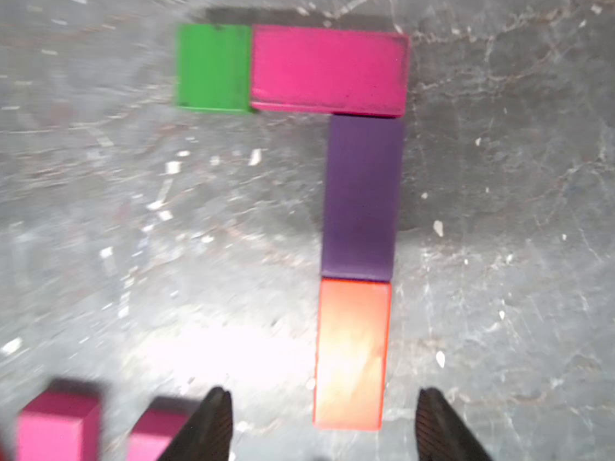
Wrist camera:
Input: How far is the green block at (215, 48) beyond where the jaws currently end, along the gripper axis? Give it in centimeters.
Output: ~8.8 centimeters.
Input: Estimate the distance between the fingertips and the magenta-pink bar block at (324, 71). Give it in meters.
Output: ~0.106 meters.
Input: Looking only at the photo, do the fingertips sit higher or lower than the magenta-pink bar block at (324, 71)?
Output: Lower.
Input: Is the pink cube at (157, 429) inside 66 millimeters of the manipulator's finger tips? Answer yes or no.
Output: No.
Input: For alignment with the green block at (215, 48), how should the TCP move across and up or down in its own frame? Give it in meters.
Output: Left by 0.046 meters and up by 0.071 meters.
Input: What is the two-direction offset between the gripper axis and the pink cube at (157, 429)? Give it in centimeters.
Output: Left by 7.7 centimeters and down by 7.2 centimeters.
